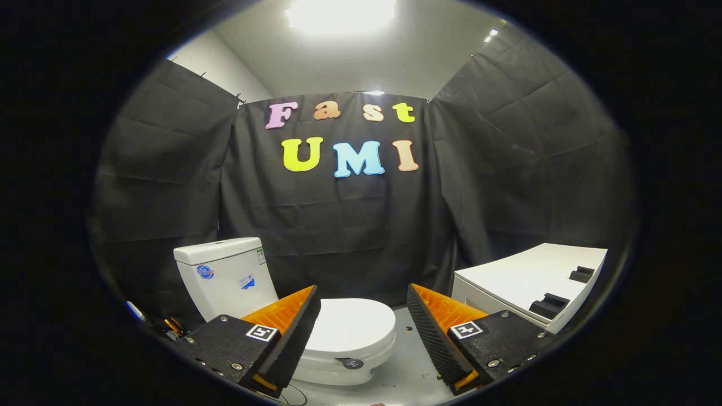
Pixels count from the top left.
1. farther from camera: the spot at pixel (232, 229) than the tank seen at (225, 276)?
yes
2. Estimate the camera's range to the spot at pixel (403, 304). Answer in inches. No need to be exact.
47 inches
3. how far between the spot at pixel (392, 72) and the tank seen at (225, 276)
Answer in inches. No need to be exact.
126 inches
4. Does the camera see the spot at pixel (424, 276) from a shorter distance than the spot at pixel (392, 72)?
yes
5. Please give distance of the spot at pixel (424, 276) from the spot at pixel (232, 229). Answer in inches. No need to be exact.
58 inches
